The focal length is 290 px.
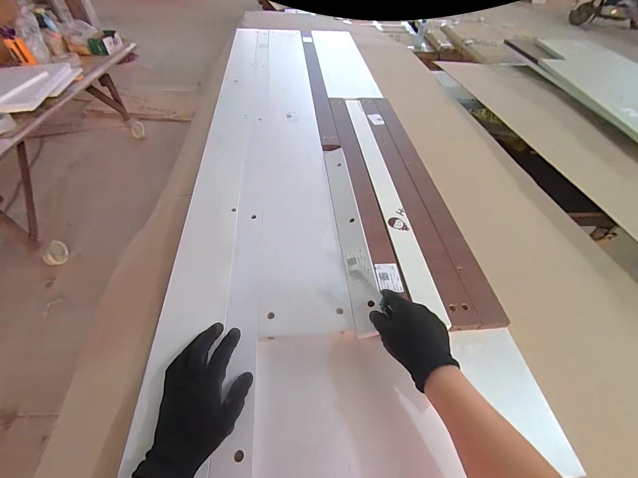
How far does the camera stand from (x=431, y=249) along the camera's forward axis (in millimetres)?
561

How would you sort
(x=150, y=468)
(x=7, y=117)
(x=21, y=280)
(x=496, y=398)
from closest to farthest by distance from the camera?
(x=150, y=468) → (x=496, y=398) → (x=7, y=117) → (x=21, y=280)

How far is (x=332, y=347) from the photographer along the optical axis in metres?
0.445

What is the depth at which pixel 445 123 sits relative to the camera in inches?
40.66

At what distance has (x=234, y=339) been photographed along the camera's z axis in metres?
0.399

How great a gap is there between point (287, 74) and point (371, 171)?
59.9cm

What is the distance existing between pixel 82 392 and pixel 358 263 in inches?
25.69

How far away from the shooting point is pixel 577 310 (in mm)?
668

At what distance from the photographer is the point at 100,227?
5.571 ft

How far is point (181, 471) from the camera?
30.9 cm

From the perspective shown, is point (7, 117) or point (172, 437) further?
point (7, 117)

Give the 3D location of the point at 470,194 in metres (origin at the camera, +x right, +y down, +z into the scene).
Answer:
(0.473, -0.140, 0.915)

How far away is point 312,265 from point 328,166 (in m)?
0.287

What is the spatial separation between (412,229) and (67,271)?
1.778 metres

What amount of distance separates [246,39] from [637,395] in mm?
1617

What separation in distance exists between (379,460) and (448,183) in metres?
0.831

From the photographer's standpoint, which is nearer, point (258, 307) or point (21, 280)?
point (258, 307)

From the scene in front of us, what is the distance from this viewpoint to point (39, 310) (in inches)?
54.18

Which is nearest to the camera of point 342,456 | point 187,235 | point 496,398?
point 342,456

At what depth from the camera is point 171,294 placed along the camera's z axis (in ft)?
1.539

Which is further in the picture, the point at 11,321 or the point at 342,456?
the point at 11,321

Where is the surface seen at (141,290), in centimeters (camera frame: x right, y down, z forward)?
(-47.4, 13.8, 78.3)

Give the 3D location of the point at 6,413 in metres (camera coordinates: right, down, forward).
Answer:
(-1.185, 0.663, 1.110)
